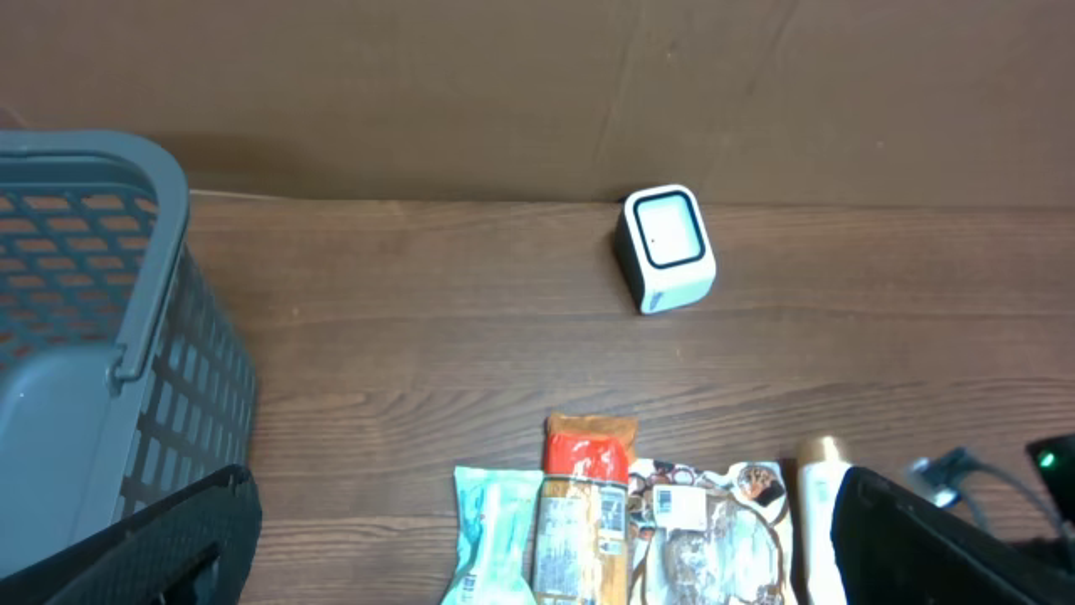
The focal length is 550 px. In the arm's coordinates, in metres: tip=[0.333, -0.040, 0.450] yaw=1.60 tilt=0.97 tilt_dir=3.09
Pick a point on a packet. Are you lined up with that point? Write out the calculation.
Packet: at (580, 548)
Where the gripper would land, going straight down: (478, 587)
Error right in the image ~ 0.088 m
Error up in the image ~ 0.031 m
Image right, in the arm's axes = (cos(yaw), sin(yaw)) = (cos(1.60), sin(1.60)) = (-0.029, 1.000)
Image up, in the arm's axes = (-sin(yaw), cos(yaw)) = (-1.000, -0.029)
Move = error right * image right + error up * image up = 0.088 * (-0.029, 1.000) + 0.031 * (-1.000, -0.029) = (-0.034, 0.087) m
Goal = tip + move = (0.333, -0.040) + (-0.034, 0.087) = (0.299, 0.047) m
Distance to move = sqrt((-0.034)**2 + 0.087**2) = 0.093 m
Lined up (within 0.02 m)? 0.093 >= 0.02, so no
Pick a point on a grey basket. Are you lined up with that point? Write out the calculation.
Grey basket: at (125, 360)
Where the gripper would land, going straight down: (478, 587)
Error right in the image ~ -0.205 m
Error up in the image ~ 0.099 m
Image right, in the arm's axes = (cos(yaw), sin(yaw)) = (cos(1.60), sin(1.60)) = (-0.029, 1.000)
Image up, in the arm's axes = (-sin(yaw), cos(yaw)) = (-1.000, -0.029)
Move = error right * image right + error up * image up = -0.205 * (-0.029, 1.000) + 0.099 * (-1.000, -0.029) = (-0.093, -0.208) m
Goal = tip + move = (0.333, -0.040) + (-0.093, -0.208) = (0.240, -0.248) m
Distance to move = sqrt((-0.093)**2 + (-0.208)**2) = 0.228 m
Lined up (within 0.02 m)? 0.228 >= 0.02, so no
